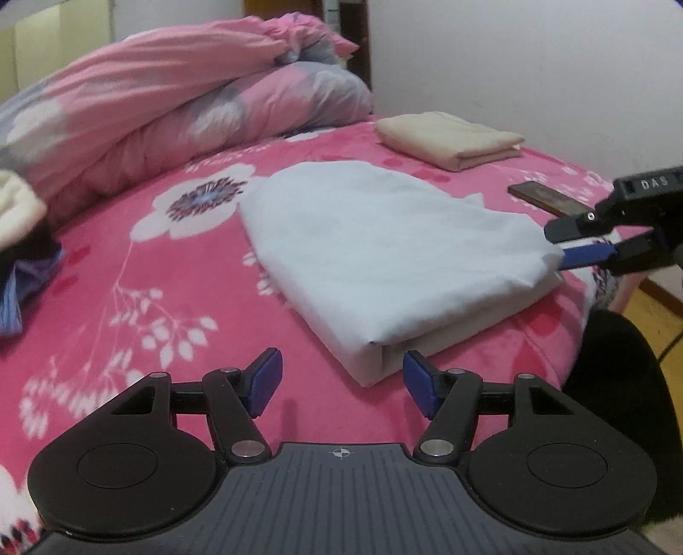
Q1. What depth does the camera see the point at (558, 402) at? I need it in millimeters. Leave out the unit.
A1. 72

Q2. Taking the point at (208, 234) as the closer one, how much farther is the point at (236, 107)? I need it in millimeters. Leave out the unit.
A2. 266

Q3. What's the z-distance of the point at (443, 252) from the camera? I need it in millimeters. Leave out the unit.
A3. 225

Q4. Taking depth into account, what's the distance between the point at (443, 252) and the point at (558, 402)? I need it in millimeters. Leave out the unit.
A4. 163

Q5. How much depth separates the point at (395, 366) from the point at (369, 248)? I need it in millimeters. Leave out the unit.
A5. 33

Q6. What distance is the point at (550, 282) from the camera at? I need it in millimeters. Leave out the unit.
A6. 224

